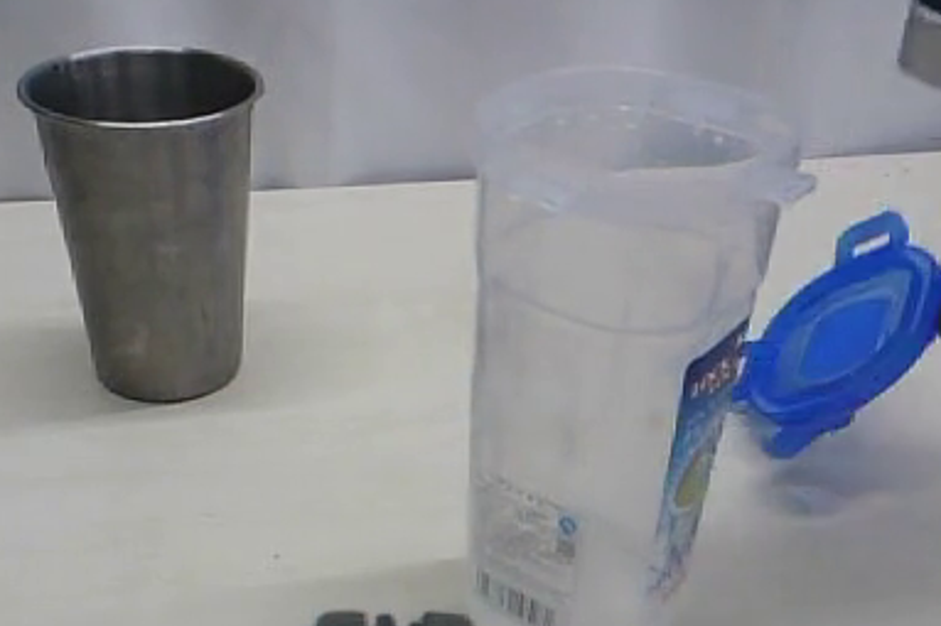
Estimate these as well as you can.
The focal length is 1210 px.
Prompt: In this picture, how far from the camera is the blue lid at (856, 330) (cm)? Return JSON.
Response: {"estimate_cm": 40.6}

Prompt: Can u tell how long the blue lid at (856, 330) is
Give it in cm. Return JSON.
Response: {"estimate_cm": 9.2}

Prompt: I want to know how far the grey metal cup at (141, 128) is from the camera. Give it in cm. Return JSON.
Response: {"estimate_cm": 41.4}

